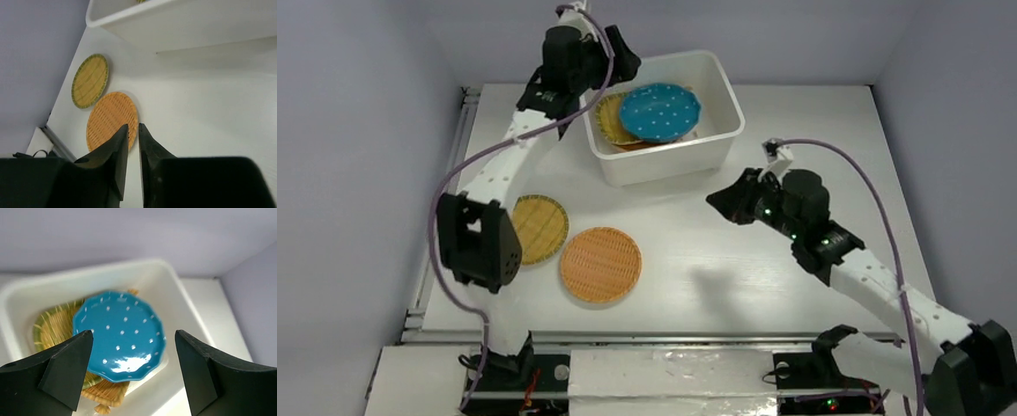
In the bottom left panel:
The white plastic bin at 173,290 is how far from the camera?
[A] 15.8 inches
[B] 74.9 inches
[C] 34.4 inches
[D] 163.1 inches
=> [A] 15.8 inches
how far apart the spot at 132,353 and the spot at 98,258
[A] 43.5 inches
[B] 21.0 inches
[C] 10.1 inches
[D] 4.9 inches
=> [C] 10.1 inches
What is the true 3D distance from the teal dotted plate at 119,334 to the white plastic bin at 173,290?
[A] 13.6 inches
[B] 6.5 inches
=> [B] 6.5 inches
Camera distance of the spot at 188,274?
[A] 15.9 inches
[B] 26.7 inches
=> [B] 26.7 inches
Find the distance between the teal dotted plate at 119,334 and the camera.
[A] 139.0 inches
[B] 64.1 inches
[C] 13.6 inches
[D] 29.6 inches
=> [C] 13.6 inches
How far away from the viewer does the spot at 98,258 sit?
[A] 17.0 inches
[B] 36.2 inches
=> [A] 17.0 inches
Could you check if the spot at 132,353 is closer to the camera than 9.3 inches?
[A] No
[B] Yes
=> [A] No
